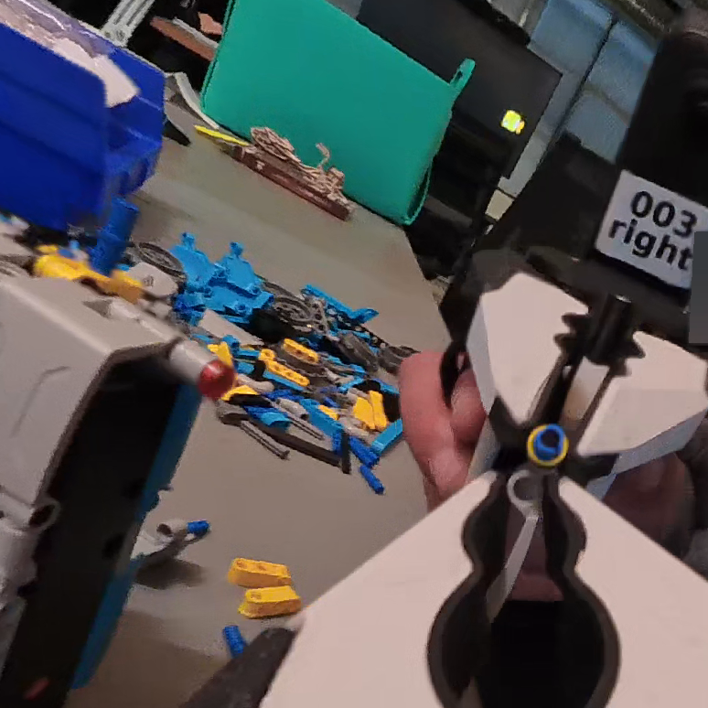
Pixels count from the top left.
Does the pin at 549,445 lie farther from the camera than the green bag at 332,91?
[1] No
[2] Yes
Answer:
1
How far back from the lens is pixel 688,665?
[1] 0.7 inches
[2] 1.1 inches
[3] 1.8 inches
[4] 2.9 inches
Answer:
4
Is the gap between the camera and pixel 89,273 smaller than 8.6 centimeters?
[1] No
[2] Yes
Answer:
1
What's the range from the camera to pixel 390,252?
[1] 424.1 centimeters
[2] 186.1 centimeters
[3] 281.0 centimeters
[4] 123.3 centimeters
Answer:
4
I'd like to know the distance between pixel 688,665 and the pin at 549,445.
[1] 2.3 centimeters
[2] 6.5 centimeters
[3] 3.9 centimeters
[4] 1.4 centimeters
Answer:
2
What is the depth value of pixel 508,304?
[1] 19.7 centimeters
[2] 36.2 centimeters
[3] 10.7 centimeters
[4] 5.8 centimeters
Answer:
1
